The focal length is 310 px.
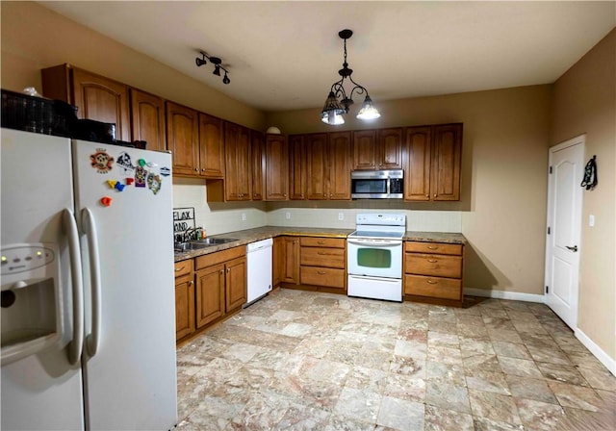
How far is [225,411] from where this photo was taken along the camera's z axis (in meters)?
2.08

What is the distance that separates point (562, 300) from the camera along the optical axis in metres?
3.55

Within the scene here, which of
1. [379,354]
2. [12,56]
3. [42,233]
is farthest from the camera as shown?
[379,354]

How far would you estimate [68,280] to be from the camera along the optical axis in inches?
52.7

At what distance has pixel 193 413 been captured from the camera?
2.06 meters

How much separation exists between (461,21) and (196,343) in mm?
3626

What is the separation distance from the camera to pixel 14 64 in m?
2.12

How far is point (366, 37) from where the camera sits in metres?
2.70

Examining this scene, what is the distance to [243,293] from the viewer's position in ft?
12.5

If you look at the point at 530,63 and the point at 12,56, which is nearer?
the point at 12,56

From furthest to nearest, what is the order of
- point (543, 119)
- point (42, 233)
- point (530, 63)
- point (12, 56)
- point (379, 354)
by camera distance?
point (543, 119) > point (530, 63) > point (379, 354) > point (12, 56) > point (42, 233)

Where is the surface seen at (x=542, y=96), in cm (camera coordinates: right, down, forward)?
(295, -150, 395)

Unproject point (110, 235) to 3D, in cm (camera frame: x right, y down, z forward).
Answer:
(-96, 10, 152)

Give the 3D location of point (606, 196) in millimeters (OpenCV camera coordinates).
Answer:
(2521, -158, 2650)

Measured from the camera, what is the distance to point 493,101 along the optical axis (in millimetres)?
4156

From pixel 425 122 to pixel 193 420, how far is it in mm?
4327

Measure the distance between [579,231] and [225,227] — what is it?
4043 mm

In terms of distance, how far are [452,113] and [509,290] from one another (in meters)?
2.53

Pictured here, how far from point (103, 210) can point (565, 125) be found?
14.6 ft

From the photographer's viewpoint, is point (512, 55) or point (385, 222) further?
point (385, 222)

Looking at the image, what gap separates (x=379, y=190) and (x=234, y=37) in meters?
2.65

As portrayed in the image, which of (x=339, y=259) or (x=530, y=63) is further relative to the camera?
(x=339, y=259)

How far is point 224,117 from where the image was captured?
14.2 feet
